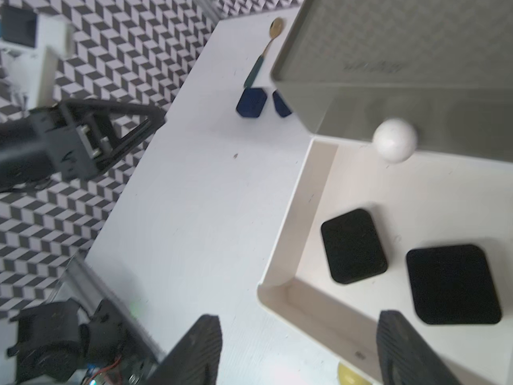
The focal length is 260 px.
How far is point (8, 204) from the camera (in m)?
0.531
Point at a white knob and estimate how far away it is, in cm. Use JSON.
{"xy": [395, 139], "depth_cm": 16.9}
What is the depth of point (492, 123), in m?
0.144
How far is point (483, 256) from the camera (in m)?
0.196
